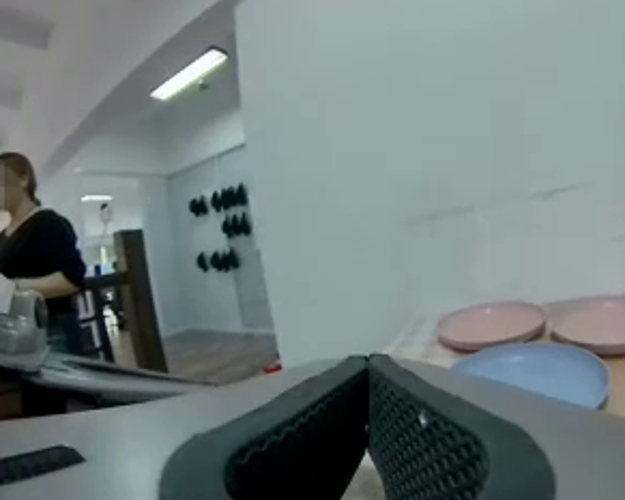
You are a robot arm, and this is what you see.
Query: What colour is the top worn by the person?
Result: The person's top is black.
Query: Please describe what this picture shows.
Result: The picture shows dark gripper fingers in the foreground of an indoor room, with three plates on a surface to the right, a person standing at the left, and dark objects mounted on a wall in the background.
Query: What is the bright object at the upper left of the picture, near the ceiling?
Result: A ceiling light fixture.
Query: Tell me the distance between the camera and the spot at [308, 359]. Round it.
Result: 118 centimeters.
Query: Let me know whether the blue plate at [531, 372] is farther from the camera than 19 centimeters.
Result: Yes.
